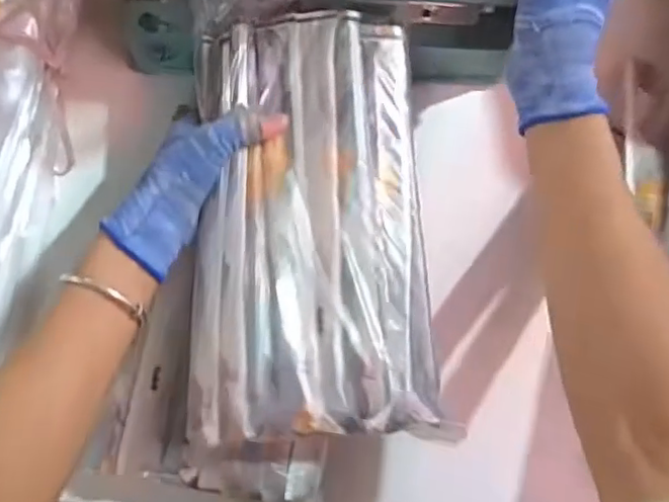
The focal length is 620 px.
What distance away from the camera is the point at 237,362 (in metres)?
0.373

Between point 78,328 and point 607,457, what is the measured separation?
0.967ft

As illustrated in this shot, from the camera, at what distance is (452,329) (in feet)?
1.664

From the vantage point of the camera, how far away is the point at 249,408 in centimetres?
36.9

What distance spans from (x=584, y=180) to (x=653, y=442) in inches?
5.60

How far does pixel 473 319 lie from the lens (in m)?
0.502

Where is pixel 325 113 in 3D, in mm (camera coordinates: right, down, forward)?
(-6, -91, 407)

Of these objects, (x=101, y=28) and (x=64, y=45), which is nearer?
(x=64, y=45)

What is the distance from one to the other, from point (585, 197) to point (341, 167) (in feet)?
0.479

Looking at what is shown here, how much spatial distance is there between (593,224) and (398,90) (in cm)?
15.3

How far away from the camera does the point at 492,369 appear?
499 mm

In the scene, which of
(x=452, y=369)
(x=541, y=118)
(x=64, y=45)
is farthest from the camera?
(x=452, y=369)

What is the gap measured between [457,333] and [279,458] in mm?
175

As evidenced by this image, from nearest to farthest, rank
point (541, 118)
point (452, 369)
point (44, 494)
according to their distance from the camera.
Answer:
point (44, 494) < point (541, 118) < point (452, 369)

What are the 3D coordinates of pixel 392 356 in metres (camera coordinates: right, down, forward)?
(0.035, 0.064, 0.382)

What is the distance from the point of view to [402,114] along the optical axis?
1.379 ft

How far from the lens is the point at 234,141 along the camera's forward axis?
389 mm

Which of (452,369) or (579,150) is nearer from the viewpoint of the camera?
(579,150)

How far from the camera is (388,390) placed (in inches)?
14.84

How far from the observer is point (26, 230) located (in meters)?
0.452

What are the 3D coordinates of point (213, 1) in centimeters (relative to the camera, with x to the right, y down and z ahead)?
(-8.6, -17.7, 42.9)

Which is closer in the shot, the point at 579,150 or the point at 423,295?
the point at 579,150

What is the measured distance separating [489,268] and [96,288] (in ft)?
0.967
